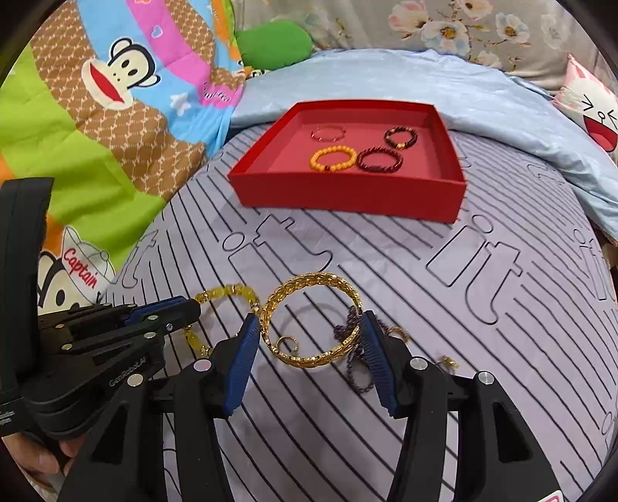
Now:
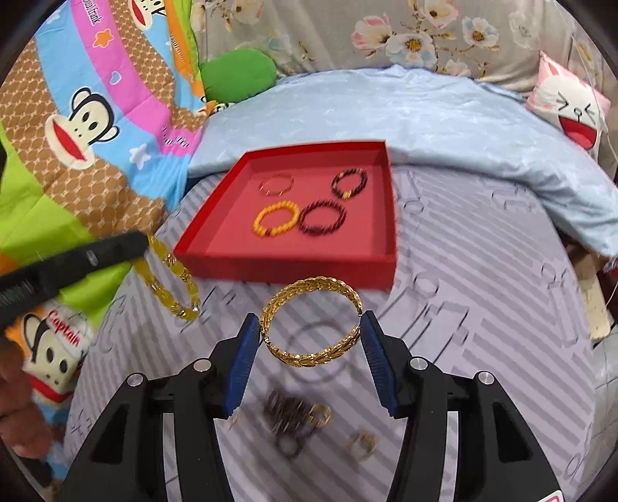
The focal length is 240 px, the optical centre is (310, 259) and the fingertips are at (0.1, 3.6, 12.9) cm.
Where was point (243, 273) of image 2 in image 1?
[303, 202]
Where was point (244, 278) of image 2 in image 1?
[303, 206]
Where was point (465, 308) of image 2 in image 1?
[516, 249]
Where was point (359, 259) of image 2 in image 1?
[429, 182]
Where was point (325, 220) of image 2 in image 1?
[383, 162]
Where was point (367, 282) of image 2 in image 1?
[434, 209]
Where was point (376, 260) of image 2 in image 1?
[447, 182]
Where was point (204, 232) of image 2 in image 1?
[260, 163]
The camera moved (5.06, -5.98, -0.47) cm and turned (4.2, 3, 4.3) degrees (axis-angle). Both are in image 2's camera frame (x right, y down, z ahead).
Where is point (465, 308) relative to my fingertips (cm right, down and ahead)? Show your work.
Same point in image 1: (516, 249)
Lens distortion: too large to triangulate
Depth ≈ 19.0 cm
Right of the camera ≈ 14.7 cm
Down from the camera ≈ 4.6 cm
From the fingertips = (right, down, depth) − fingertips = (14.7, 4.6, 19.0) − (0.1, 3.6, 12.9) = (14.6, 1.0, 6.1) cm
Between the fingers? no
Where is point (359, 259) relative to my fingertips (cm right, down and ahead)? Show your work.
Same point in image 1: (429, 182)
Lens distortion: too large to triangulate
Depth ≈ 18.7 cm
Right of the camera = (x − centre x) × depth / focal length = (359 − 310) × 18.7 / 240 = 3.8 cm
Down from the camera = (y − centre y) × depth / focal length = (259 − 259) × 18.7 / 240 = 0.0 cm
From the fingertips = (right, down, depth) − fingertips = (3.8, 0.0, 18.7) − (0.1, 3.6, 12.9) = (3.7, -3.6, 5.8) cm
Between the fingers? no
